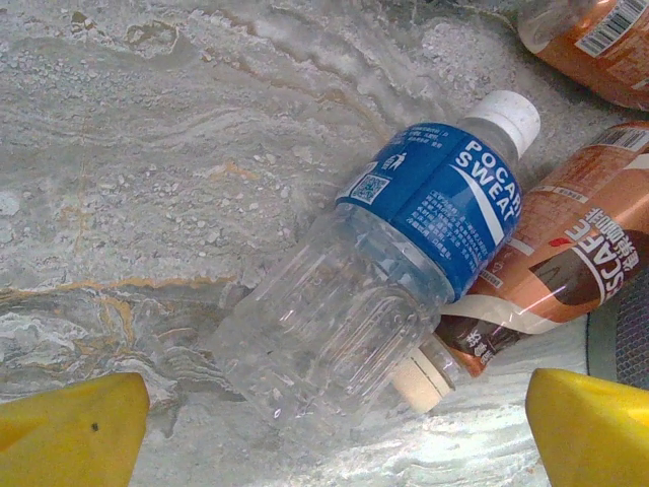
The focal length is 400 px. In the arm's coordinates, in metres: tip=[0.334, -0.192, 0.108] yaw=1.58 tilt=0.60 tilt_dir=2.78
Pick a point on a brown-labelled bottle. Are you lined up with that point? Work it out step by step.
Brown-labelled bottle: at (568, 255)
Going straight down, the gripper lands at: (304, 361)
Offset right in the picture: about 0.105 m
Offset up in the picture: about 0.037 m
Picture right, in the arm's axes = (cos(yaw), sin(yaw)) = (cos(1.58), sin(1.58)) = (-0.009, 1.000)
Picture up, in the arm's axes = (-sin(yaw), cos(yaw)) = (-1.000, -0.009)
Move = offset right * picture right + offset up * picture up = 0.105 * (-0.009, 1.000) + 0.037 * (-1.000, -0.009) = (-0.038, 0.105) m
New position = tip + move = (0.334, -0.192) + (-0.038, 0.105) = (0.296, -0.087) m
Length of the move = sqrt((-0.038)^2 + 0.105^2) = 0.112 m
Lined up (within 0.02 m)? 0.112 >= 0.02, so no
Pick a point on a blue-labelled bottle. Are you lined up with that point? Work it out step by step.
Blue-labelled bottle: at (406, 265)
Going straight down, the gripper lands at: (304, 361)
Offset right in the picture: about 0.034 m
Offset up in the picture: about 0.033 m
Picture right, in the arm's axes = (cos(yaw), sin(yaw)) = (cos(1.58), sin(1.58)) = (-0.009, 1.000)
Picture up, in the arm's axes = (-sin(yaw), cos(yaw)) = (-1.000, -0.009)
Move = offset right * picture right + offset up * picture up = 0.034 * (-0.009, 1.000) + 0.033 * (-1.000, -0.009) = (-0.033, 0.034) m
New position = tip + move = (0.334, -0.192) + (-0.033, 0.034) = (0.301, -0.158) m
Length of the move = sqrt((-0.033)^2 + 0.034^2) = 0.047 m
Lined up (within 0.02 m)? 0.047 >= 0.02, so no
